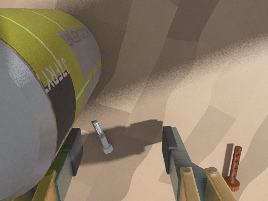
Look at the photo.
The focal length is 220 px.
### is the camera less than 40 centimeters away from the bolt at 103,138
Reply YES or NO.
YES

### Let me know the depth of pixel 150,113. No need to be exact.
Pixel 150,113 sits about 19 centimeters away.

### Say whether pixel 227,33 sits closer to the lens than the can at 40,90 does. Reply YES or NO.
NO

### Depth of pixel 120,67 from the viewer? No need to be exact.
Roughly 18 centimeters from the viewpoint.

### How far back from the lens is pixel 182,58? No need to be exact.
The camera is 17 centimeters from pixel 182,58.

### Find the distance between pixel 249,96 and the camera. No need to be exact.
I'd say 18 centimeters.

